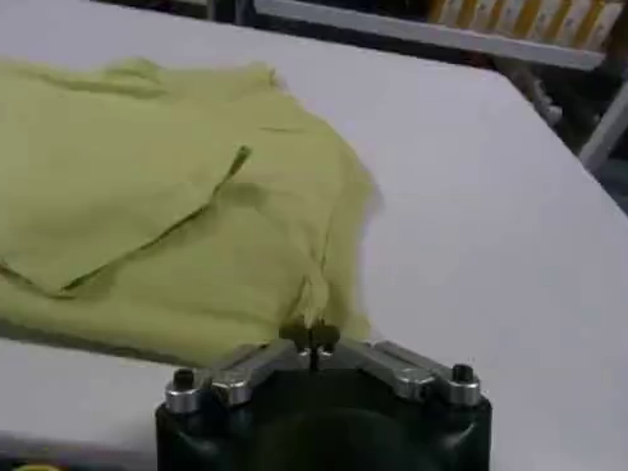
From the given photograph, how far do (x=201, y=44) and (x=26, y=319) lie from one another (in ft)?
1.474

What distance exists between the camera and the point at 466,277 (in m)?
0.297

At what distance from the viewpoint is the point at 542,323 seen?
276 mm

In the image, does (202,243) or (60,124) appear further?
(60,124)

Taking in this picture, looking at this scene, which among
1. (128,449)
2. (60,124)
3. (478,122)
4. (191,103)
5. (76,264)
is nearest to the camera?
(128,449)

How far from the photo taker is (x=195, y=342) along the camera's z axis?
0.684 ft

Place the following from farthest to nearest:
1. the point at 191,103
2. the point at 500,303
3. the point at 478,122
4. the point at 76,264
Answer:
1. the point at 478,122
2. the point at 191,103
3. the point at 500,303
4. the point at 76,264

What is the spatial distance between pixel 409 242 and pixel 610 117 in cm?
96.7

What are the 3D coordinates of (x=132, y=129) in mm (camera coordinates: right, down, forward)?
(-154, -89, 354)

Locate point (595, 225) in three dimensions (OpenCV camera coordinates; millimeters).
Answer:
(248, -8, 381)

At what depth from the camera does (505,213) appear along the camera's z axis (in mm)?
369

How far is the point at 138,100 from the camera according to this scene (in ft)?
1.289

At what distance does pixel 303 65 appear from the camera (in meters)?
0.549

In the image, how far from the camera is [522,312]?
28.0cm

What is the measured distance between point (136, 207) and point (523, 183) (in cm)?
35.0

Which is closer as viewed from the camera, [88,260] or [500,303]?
[88,260]

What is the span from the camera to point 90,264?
0.763ft

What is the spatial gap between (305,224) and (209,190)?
2.80 inches

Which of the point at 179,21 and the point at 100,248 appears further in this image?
the point at 179,21

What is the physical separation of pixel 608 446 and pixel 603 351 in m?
0.069

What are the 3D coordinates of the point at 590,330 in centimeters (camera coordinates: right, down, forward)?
(18.0, 6.2, 27.9)

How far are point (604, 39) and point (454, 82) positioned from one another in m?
0.761

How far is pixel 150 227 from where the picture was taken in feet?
0.859
